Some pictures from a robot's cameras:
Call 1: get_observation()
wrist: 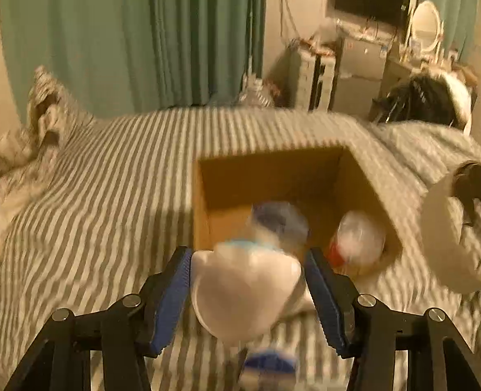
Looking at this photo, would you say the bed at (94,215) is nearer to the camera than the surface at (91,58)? yes
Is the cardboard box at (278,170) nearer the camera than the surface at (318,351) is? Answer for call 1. no
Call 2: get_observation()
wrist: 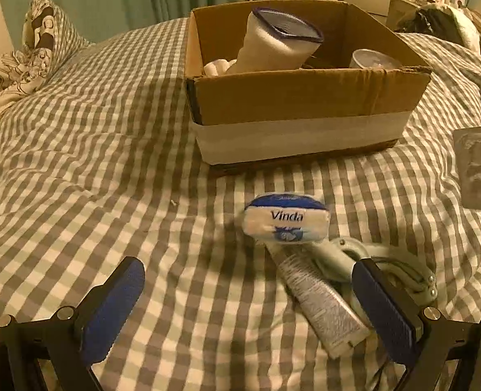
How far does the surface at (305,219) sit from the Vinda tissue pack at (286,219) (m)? 0.011 m
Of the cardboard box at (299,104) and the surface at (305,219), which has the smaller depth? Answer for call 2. the surface at (305,219)
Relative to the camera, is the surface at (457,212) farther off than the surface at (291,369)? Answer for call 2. yes
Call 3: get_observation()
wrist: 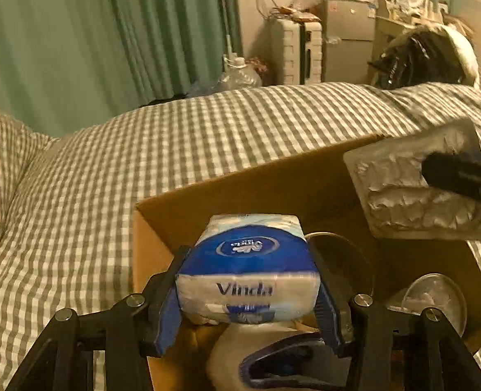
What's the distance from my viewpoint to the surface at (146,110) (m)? 0.467 m
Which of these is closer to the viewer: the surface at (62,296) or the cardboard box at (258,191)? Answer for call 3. the cardboard box at (258,191)
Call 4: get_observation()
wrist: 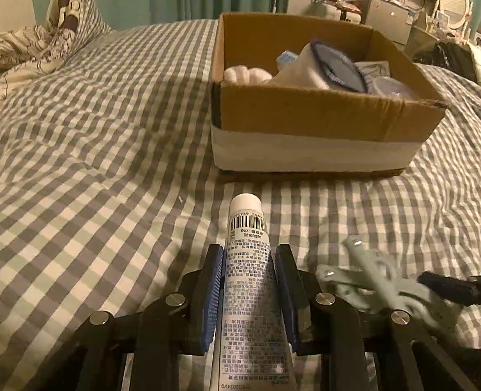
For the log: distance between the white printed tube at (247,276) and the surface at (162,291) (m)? 0.083 m
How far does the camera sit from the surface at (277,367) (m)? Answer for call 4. 0.068 m
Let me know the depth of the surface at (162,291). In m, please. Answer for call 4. 0.154 m
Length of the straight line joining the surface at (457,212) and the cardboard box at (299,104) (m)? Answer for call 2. 0.185 m
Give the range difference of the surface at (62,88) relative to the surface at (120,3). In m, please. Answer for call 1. -0.569 m
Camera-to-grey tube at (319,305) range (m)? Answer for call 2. 0.161 m
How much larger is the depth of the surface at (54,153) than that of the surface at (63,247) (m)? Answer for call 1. 0.079 m
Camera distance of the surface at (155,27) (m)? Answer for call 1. 1.631 m
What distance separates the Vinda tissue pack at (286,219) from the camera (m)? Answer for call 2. 0.143 m
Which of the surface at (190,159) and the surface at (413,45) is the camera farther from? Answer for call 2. the surface at (413,45)
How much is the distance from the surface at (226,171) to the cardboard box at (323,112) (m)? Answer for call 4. 0.105 m
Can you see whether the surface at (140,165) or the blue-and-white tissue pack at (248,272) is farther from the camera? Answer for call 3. the surface at (140,165)
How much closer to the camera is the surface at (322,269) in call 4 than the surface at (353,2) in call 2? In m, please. 1.075 m
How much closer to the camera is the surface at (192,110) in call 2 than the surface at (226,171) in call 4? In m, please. 0.061 m
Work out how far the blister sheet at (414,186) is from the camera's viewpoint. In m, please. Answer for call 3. 0.118 m
